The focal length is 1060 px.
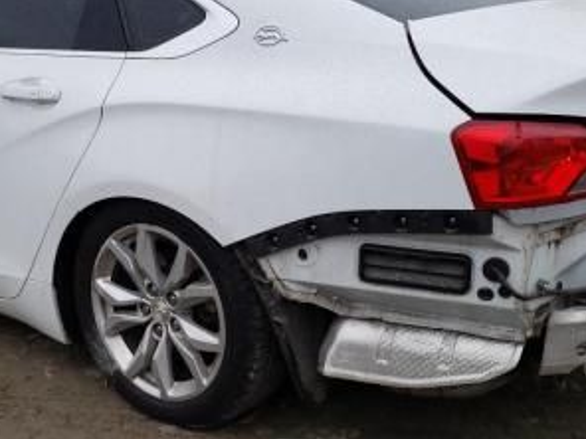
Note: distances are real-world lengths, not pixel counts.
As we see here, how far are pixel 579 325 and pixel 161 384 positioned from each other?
53.6 inches

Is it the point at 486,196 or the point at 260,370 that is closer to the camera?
the point at 486,196

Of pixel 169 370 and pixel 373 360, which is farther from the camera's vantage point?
pixel 169 370

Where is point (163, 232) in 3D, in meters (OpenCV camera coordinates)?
(-0.40, 0.04, 3.22)

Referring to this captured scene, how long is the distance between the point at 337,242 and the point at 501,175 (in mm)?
484

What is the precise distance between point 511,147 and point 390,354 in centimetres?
65

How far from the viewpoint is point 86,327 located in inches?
141

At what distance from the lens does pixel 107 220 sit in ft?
11.1

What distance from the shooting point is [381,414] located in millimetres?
3566

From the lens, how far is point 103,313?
352 centimetres

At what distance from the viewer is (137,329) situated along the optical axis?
356 cm

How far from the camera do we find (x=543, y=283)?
268cm

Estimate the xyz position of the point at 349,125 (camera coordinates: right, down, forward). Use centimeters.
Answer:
(15, -24, 280)

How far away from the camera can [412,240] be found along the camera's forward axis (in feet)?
9.06

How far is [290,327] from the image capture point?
305 centimetres

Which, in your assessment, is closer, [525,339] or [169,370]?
[525,339]

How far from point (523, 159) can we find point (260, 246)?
2.54 ft

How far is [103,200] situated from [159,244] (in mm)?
225

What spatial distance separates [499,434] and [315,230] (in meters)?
1.07

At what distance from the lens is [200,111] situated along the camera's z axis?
308cm

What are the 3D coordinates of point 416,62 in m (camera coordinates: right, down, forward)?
(0.32, -0.41, 2.83)
